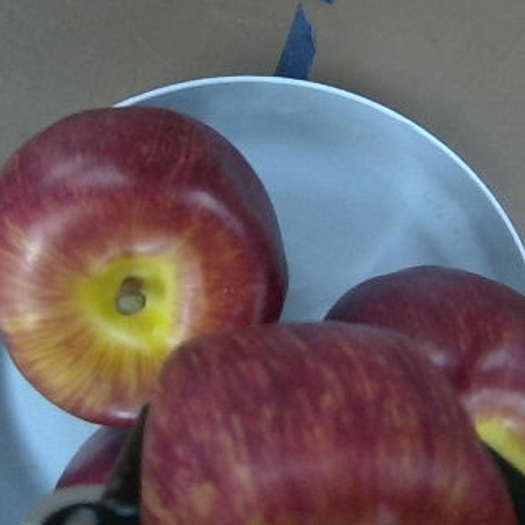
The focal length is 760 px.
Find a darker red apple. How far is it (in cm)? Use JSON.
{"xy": [308, 441], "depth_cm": 11.3}
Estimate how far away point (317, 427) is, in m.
0.12
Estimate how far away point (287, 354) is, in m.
0.13
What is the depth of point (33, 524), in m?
0.11
